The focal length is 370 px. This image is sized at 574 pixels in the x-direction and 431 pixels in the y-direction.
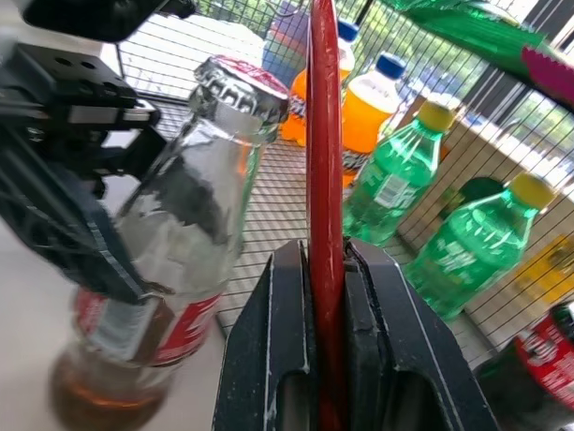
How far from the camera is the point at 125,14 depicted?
142mm

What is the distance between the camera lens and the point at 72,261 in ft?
0.376

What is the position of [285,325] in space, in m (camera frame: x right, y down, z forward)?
(0.000, 0.019, 0.063)

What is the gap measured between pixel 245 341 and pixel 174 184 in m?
0.079

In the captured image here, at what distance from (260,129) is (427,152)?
21.7 centimetres

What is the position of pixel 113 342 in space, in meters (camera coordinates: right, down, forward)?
(-0.068, 0.050, 0.143)

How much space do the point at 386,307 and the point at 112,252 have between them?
0.282ft

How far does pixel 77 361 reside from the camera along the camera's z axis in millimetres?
170

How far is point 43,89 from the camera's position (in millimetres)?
129

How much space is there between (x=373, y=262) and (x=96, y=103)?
128 mm

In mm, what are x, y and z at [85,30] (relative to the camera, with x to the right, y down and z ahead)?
(-78, -72, 142)

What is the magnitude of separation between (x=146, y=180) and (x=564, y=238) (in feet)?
1.147

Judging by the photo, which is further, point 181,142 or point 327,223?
point 181,142

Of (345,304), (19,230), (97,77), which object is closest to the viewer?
(345,304)

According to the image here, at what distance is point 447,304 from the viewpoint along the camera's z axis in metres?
0.286

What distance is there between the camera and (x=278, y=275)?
7.5 cm

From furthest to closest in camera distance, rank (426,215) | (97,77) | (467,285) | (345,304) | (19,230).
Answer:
1. (426,215)
2. (467,285)
3. (97,77)
4. (19,230)
5. (345,304)

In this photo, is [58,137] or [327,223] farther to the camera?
[58,137]

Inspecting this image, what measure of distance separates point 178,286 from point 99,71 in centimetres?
9.7

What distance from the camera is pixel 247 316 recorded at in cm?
6.8

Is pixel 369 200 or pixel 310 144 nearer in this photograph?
pixel 310 144

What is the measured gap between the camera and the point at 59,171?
0.391ft

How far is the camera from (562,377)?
0.217 meters
